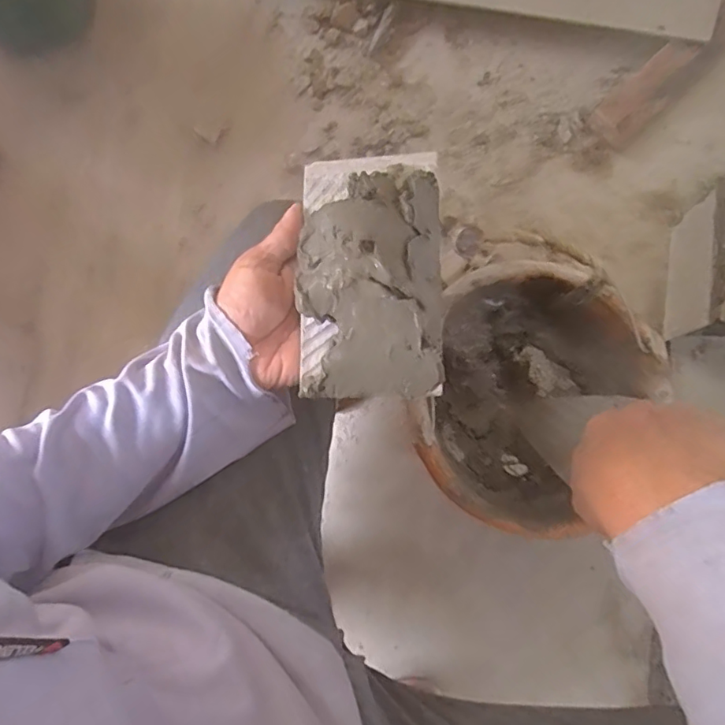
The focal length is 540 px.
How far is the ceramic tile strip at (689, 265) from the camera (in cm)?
65.1
